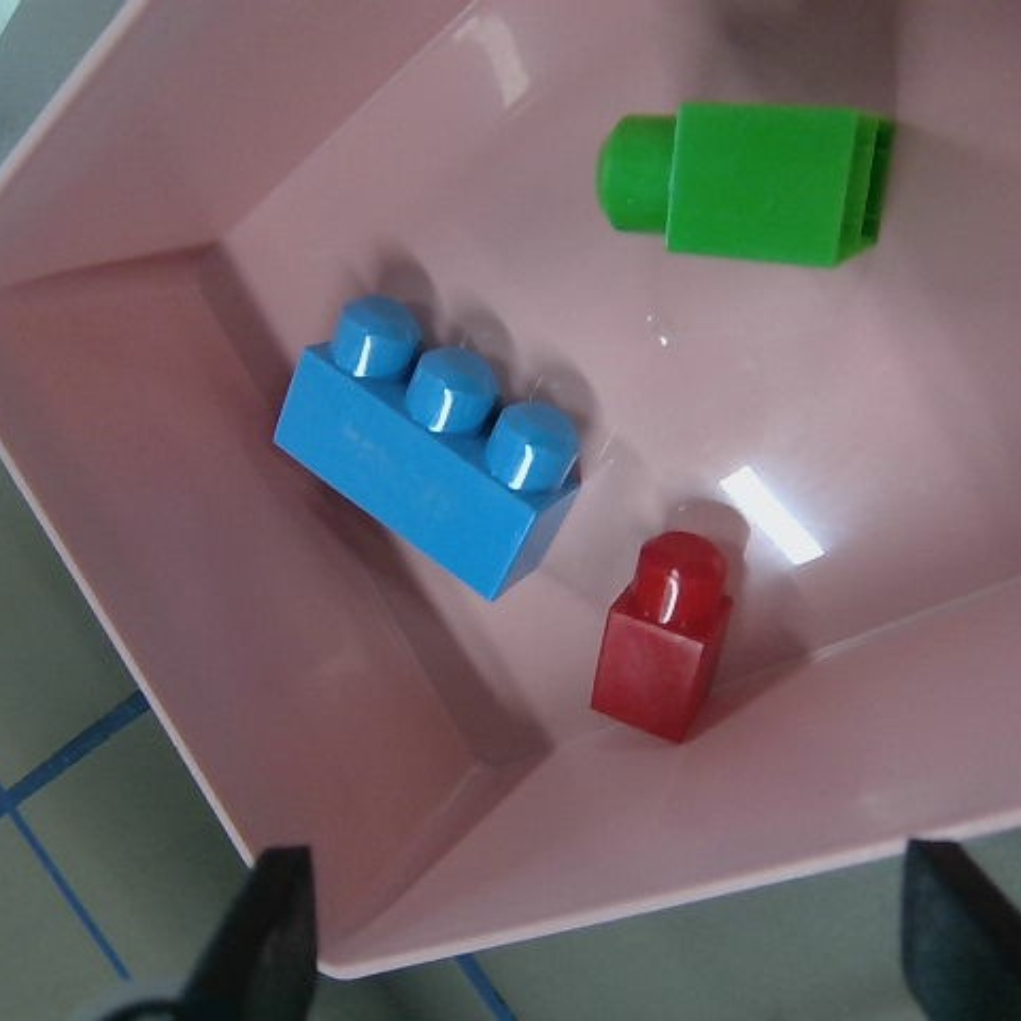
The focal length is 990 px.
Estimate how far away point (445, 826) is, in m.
0.351
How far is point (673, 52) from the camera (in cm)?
27.0
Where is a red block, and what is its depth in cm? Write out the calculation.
Pixel: (668, 622)
Edges: (634, 723), (696, 536)
Size in the image = sqrt((696 - 634)^2 + (723 - 536)^2) = 197 px
Actual size ≈ 6.2 cm
Distance from the camera = focal length * actual size / size in the image = 990 * 6.2 / 197 = 31.2 cm
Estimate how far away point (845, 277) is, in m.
0.268
